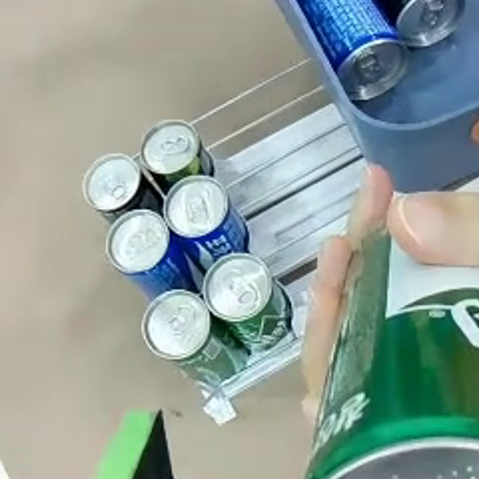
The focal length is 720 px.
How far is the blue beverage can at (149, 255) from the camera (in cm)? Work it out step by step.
True size ≈ 4.7 cm
Endpoints: (122, 272), (174, 241)
Size in pixels = √((174 − 122)² + (272 − 241)²) = 61 px
Depth = focal length × true size / size in pixels = 720 × 4.7 / 61 = 55.5 cm
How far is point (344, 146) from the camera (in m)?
0.705
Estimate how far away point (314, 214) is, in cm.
68.2
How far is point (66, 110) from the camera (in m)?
0.760
